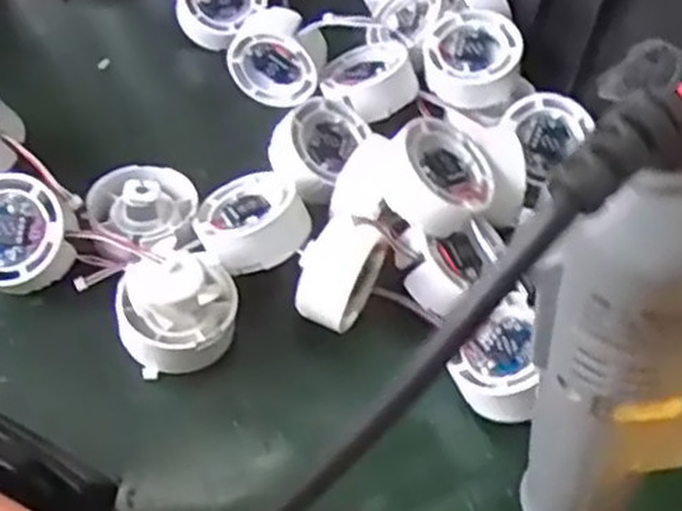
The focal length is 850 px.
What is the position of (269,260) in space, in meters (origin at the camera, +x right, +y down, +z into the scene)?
(-0.035, 0.002, 0.412)

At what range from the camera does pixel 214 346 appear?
386mm

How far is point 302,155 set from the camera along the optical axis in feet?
1.47

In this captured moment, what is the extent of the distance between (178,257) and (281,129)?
10.7 centimetres

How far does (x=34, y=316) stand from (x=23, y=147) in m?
0.09

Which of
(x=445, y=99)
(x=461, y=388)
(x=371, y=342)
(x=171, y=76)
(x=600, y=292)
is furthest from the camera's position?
(x=171, y=76)

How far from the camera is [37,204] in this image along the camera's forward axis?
0.41 m

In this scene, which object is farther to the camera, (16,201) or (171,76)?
(171,76)

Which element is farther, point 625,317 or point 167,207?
point 167,207

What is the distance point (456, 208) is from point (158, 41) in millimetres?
272

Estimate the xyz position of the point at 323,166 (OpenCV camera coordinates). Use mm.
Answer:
(-9, -47, 451)

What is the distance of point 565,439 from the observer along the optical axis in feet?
0.70

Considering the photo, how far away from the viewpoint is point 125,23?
57.5 centimetres

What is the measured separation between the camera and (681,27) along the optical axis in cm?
40.7

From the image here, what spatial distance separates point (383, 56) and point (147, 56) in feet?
0.54

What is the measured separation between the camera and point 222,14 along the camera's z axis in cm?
53.6

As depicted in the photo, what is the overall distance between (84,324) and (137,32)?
0.25 metres

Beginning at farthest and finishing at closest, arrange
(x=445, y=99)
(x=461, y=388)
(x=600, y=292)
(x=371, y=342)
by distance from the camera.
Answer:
1. (x=445, y=99)
2. (x=371, y=342)
3. (x=461, y=388)
4. (x=600, y=292)

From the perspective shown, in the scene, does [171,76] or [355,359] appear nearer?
[355,359]

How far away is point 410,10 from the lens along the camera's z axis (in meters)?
0.53

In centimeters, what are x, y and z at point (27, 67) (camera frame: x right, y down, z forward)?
(-21.6, -12.9, 58.3)

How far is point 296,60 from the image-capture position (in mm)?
488

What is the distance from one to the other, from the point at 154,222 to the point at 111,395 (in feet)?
0.30
